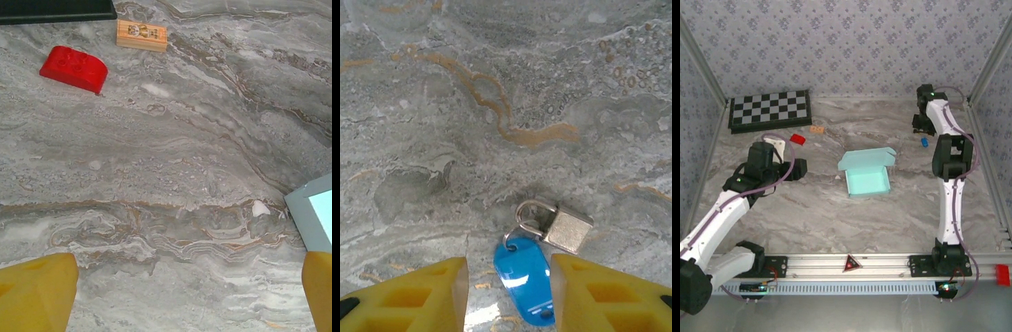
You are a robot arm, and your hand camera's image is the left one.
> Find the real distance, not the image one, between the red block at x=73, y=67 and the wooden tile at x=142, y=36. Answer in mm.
I get 95 millimetres.
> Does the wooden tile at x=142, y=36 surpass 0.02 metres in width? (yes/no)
Yes.
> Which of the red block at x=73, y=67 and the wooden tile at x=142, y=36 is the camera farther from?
Farther: the wooden tile
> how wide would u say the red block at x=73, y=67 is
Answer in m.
Looks like 0.04 metres.
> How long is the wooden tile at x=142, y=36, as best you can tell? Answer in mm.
60 millimetres end to end.
